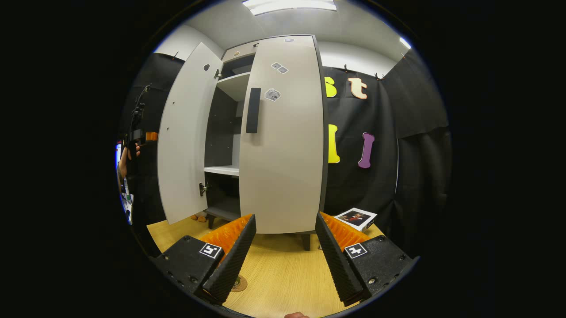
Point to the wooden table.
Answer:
(283, 274)

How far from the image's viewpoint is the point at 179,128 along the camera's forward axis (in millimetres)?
419

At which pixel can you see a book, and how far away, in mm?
(356, 218), 541 mm

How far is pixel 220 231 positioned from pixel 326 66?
140.5 centimetres

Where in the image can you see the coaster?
(240, 283)

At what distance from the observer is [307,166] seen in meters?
0.347

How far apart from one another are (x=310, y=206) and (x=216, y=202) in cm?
56.8

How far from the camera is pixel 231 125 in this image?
0.795 meters

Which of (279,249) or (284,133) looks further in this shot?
(279,249)

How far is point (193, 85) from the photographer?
1.376ft

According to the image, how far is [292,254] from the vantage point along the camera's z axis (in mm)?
396

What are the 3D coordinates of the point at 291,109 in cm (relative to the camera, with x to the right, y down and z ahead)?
(2.0, -15.8, 34.6)

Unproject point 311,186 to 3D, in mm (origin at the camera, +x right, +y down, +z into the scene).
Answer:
(72, 71, 348)

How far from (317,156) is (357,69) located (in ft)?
4.452

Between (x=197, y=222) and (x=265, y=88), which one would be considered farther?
(x=197, y=222)

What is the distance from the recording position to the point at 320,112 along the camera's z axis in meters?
0.349

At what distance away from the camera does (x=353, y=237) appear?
8.6 centimetres

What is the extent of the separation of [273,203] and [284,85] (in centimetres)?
37.1

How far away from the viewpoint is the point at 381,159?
911mm

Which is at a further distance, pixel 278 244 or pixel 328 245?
pixel 278 244
